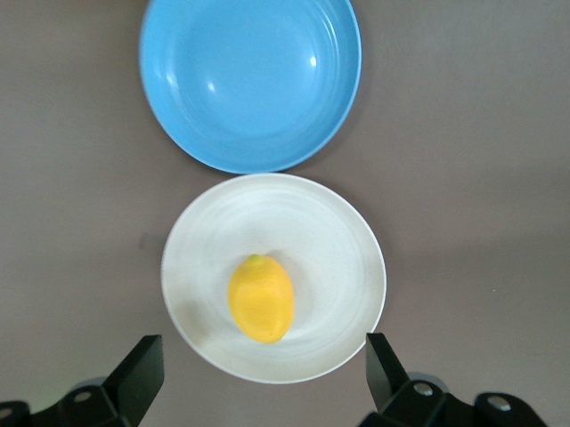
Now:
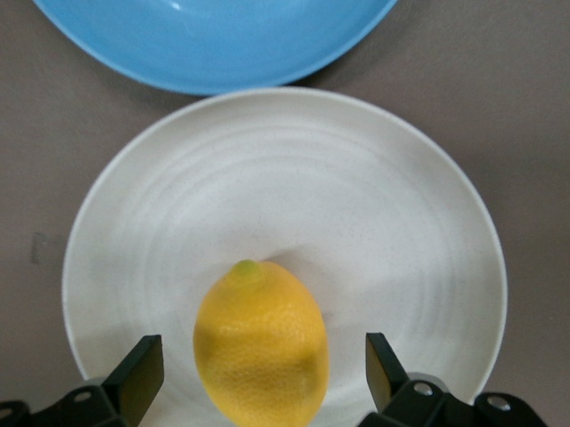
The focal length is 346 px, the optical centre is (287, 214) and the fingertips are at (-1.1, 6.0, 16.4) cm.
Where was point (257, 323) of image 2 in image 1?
[258, 283]
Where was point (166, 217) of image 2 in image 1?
[214, 229]
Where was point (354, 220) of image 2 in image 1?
[313, 236]
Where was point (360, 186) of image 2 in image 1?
[317, 219]
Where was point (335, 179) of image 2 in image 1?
[304, 214]
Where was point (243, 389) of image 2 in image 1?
[250, 313]
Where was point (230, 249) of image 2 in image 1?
[247, 248]
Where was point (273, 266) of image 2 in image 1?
[268, 258]
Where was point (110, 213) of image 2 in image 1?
[187, 227]
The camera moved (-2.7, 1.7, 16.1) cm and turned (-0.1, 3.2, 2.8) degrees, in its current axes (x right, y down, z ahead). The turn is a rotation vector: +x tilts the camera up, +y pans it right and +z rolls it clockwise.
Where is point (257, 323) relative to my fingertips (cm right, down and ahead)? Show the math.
Same point in image 1: (258, 283)
Lens distortion: small
Without the rotation = (258, 283) rotated by (0.1, -3.2, -2.8) degrees = (242, 285)
Disparity in y = 285 - 323 = -38 px
Pixels from centre = 285 - 214 = 71 px
Depth = (focal length * move down - pixels from centre * move ahead) / disparity = (346 * 1.7 - 71 * 16.1) / (-38) = (588.2 - 1143.1) / (-38) = -554.9 / (-38) = 14.6 cm
Right of the camera = (x - centre x) * depth / focal length = (257 - 287) * 14.6 / 346 = -1.3 cm
Down from the camera = (y - centre y) * depth / focal length = (323 - 214) * 14.6 / 346 = 4.6 cm
From the fingertips = (right, down, depth) - fingertips = (-1.3, 4.6, 14.6) - (-1.1, 6.0, 16.4) = (-0.2, -1.4, -1.8) cm
Would closing now pinch that exact spot? maybe
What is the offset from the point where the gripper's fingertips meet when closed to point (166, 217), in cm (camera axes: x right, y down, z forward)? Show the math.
Same point in image 1: (214, 229)
Lens distortion: small, but the shift is too small to rely on once the turn is undone
Depth by eye ~ 18.3 cm
Right of the camera = (x - centre x) * depth / focal length = (166 - 287) * 18.3 / 346 = -6.4 cm
Down from the camera = (y - centre y) * depth / focal length = (217 - 214) * 18.3 / 346 = 0.2 cm
From the fingertips = (right, down, depth) - fingertips = (-6.4, 0.2, 18.3) - (-1.1, 6.0, 16.4) = (-5.3, -5.8, 1.9) cm
Would closing now pinch that exact spot? no
